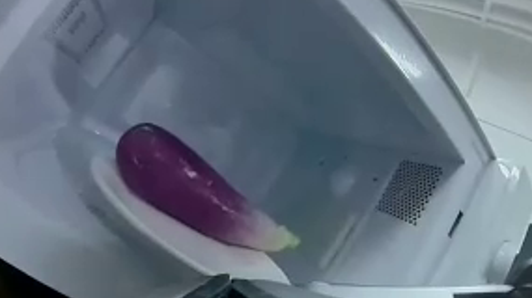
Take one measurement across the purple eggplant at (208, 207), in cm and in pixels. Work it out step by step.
Real span ≈ 12.1 cm
Endpoints: (121, 137), (262, 250)
Span in the image = √((262 - 121)² + (250 - 137)²) = 181 px
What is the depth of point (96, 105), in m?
0.340
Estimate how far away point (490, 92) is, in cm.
170.0
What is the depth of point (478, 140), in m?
0.196
